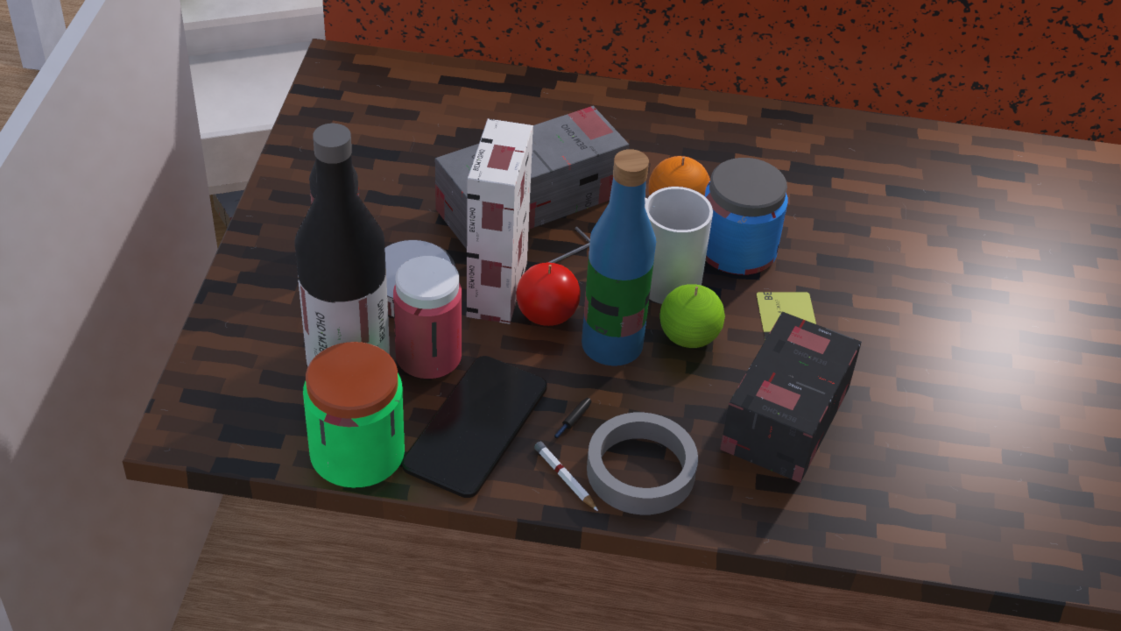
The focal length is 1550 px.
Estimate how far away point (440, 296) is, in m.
1.389
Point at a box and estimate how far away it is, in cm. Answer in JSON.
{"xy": [497, 219], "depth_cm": 142.4}
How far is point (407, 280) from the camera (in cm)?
140.1
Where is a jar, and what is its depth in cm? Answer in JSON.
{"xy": [354, 414], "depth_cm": 130.1}
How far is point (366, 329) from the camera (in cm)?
135.6
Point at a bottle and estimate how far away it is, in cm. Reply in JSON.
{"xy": [340, 255], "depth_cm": 129.1}
